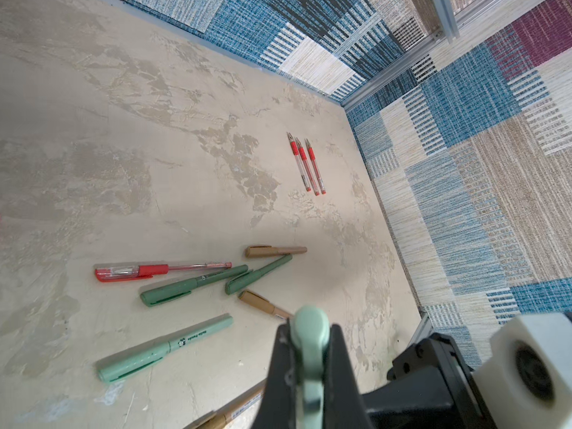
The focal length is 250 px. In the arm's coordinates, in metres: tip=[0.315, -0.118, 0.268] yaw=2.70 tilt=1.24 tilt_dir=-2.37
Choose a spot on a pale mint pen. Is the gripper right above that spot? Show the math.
Pale mint pen: at (148, 355)
Where the gripper would land: (312, 341)
Error right in the picture ≈ 0.019 m (as if seen from straight overhead; perspective puts the point's pixel left of the landing spot)
Error up in the picture ≈ 0.014 m (as if seen from straight overhead; perspective puts the point's pixel below the landing spot)
Picture right, in the arm's axes = (cos(yaw), sin(yaw)) = (cos(2.70), sin(2.70)) = (-0.904, 0.427)
Picture up, in the arm's axes = (-sin(yaw), cos(yaw)) = (-0.427, -0.904)
Move = error right × picture right + error up × picture up = 0.019 × (-0.904, 0.427) + 0.014 × (-0.427, -0.904) = (-0.023, -0.005) m
New position = tip + move = (0.315, -0.118) + (-0.023, -0.005) = (0.292, -0.123) m
Distance to move = √((-0.023)² + (-0.005)²) = 0.024 m
Lined up (within 0.02 m)? 0.024 ≥ 0.02, so no
